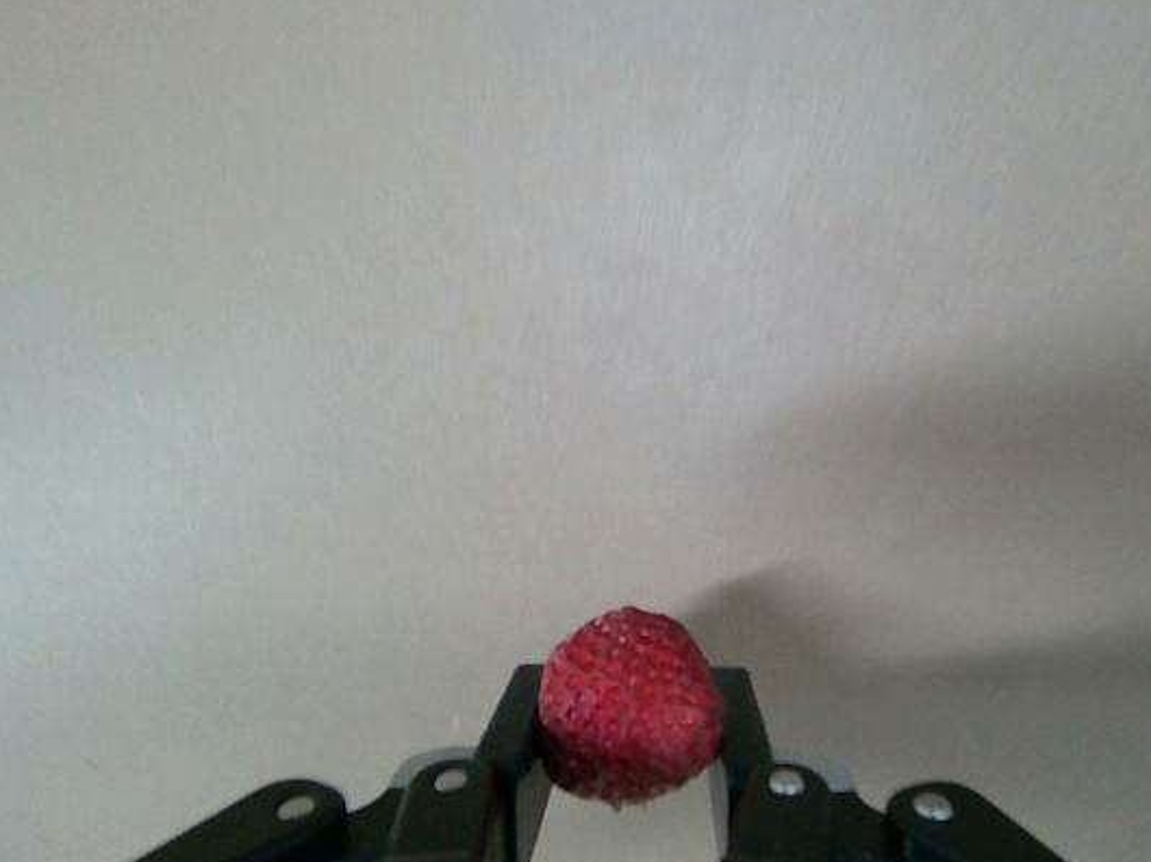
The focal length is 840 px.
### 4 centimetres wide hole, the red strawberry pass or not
Yes.

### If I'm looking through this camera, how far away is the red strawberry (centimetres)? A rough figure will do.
13 centimetres.

